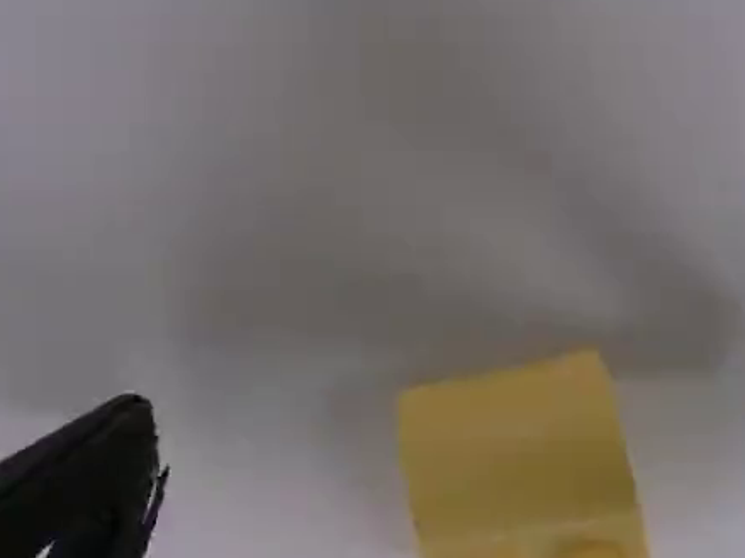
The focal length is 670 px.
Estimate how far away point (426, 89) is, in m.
0.086
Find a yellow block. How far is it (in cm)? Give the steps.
Position in the image: (516, 470)
Endpoints: (413, 510), (627, 464)
Size in the image = √((627 - 413)² + (510 - 464)²) = 219 px
Real size ≈ 3.1 cm
Distance from the camera = focal length · real size / size in the image = 670 · 3.1 / 219 = 9.5 cm
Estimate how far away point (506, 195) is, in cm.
9.3
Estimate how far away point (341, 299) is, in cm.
9.9
